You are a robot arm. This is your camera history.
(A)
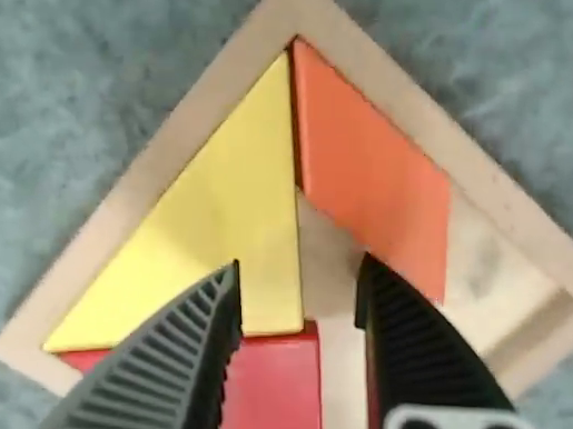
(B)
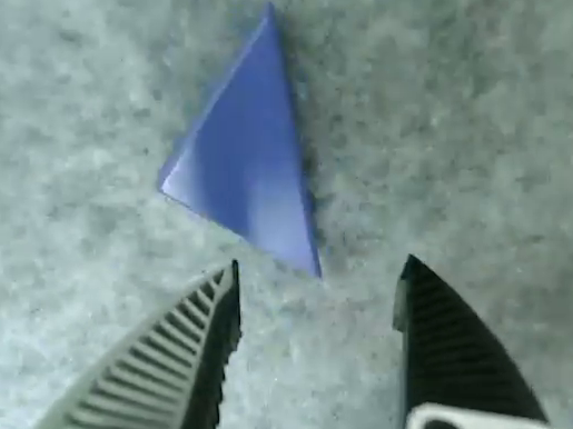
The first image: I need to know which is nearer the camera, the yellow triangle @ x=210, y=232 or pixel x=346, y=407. The yellow triangle @ x=210, y=232
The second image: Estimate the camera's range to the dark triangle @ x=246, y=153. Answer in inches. 4.3 inches
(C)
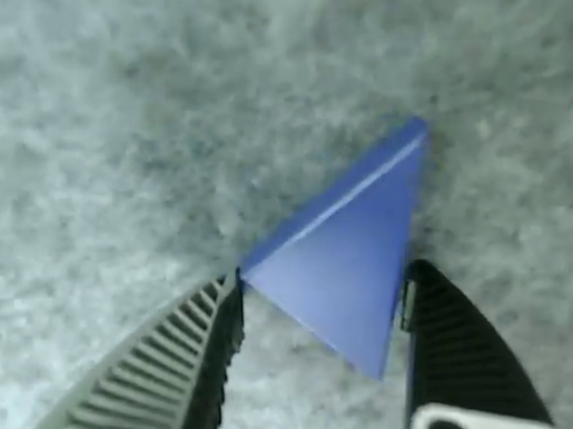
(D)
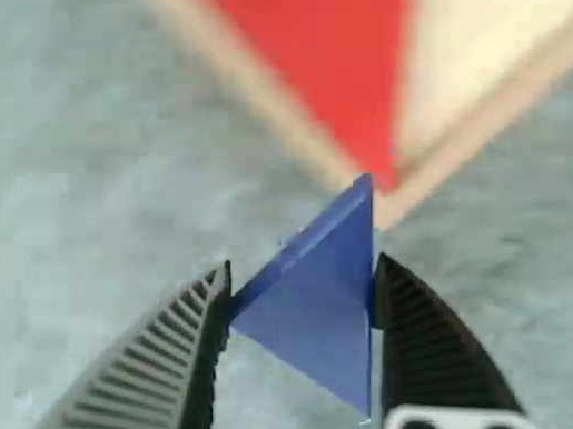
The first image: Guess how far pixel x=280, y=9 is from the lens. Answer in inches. 4.0 inches
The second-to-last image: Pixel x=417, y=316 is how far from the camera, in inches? 4.0 inches
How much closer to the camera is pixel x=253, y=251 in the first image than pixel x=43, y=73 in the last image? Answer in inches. 1.5 inches
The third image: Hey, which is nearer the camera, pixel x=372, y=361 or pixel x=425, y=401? Pixel x=425, y=401
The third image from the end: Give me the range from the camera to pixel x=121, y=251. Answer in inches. 5.2 inches
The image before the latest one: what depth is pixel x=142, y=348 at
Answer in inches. 3.7 inches
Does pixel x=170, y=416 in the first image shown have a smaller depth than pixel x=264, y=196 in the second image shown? Yes
